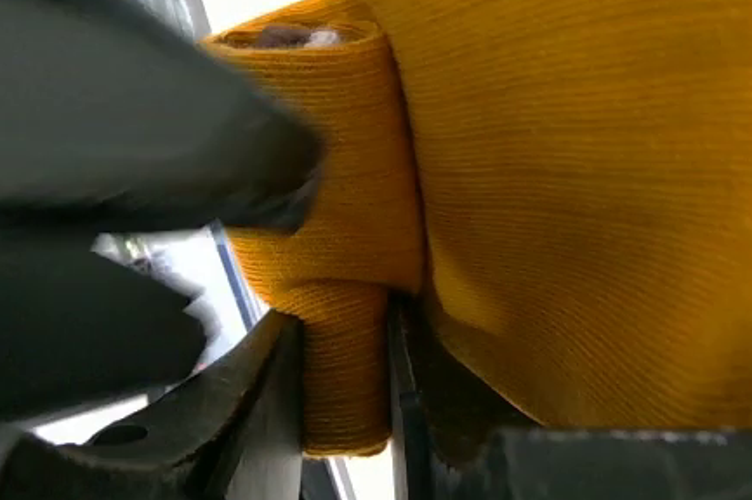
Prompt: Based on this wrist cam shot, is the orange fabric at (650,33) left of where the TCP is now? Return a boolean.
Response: false

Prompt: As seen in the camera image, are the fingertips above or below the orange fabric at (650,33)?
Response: below

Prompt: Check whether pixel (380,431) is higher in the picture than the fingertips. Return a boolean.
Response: false

